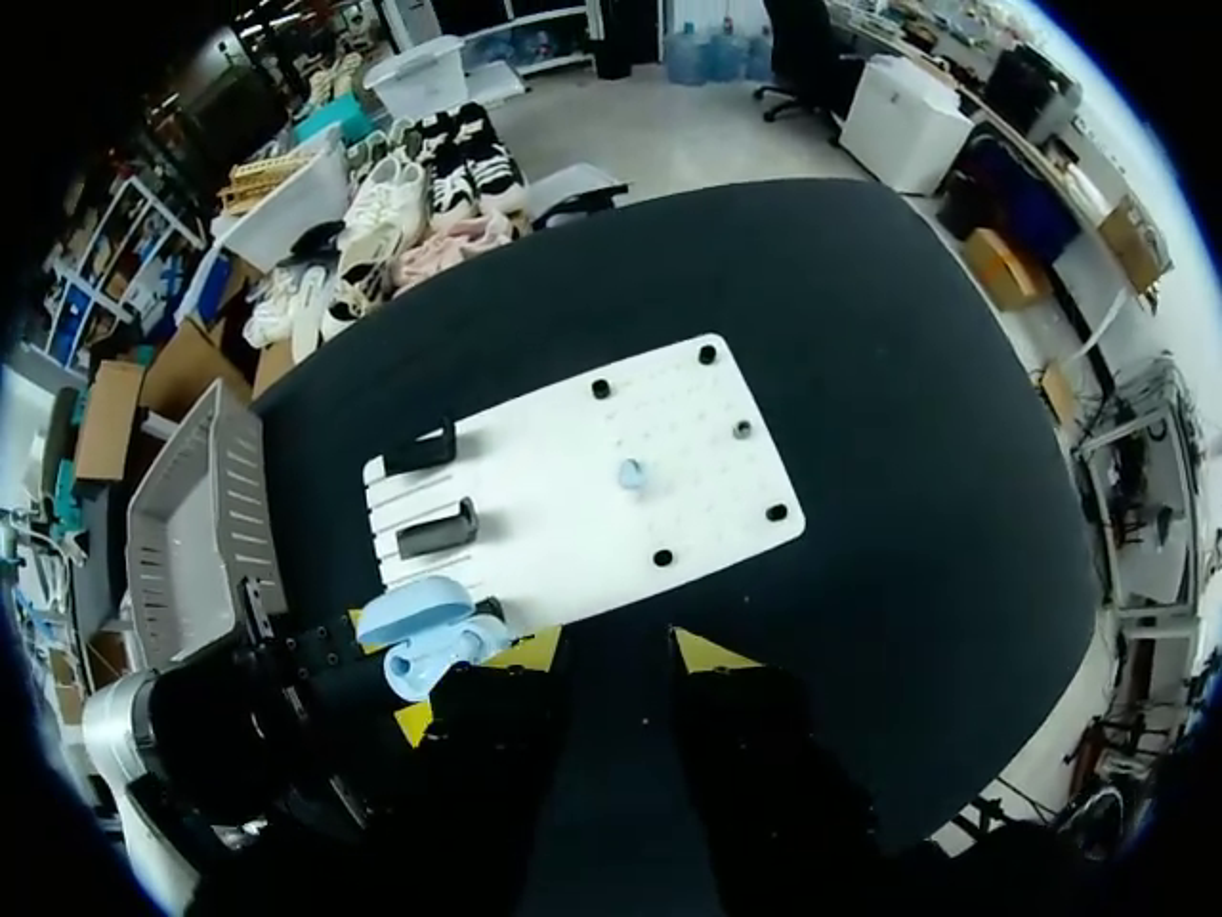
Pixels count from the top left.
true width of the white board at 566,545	16 centimeters
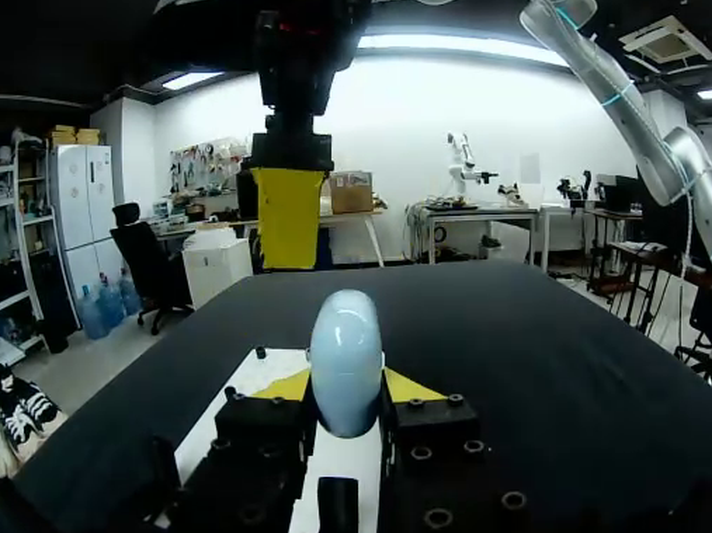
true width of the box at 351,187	33 centimeters
